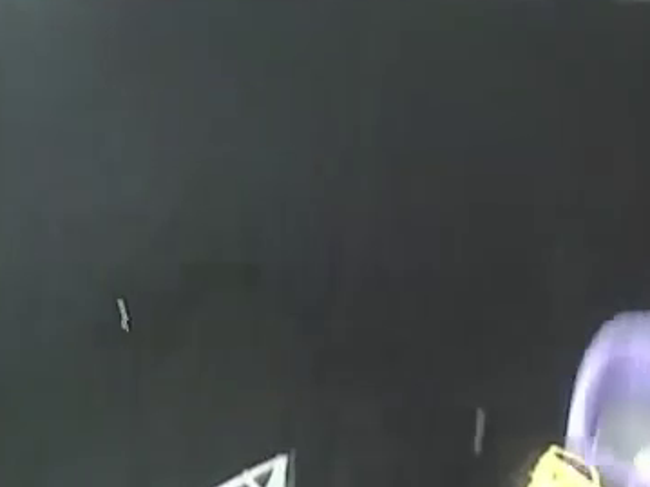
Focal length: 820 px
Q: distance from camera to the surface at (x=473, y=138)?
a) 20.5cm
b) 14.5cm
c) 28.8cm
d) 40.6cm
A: d
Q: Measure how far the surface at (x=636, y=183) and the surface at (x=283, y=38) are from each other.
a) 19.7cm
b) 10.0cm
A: a
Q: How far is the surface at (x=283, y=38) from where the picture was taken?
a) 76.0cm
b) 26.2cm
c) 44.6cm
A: c
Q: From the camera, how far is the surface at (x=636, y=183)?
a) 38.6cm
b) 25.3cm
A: a
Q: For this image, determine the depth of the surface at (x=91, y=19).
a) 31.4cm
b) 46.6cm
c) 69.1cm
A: b
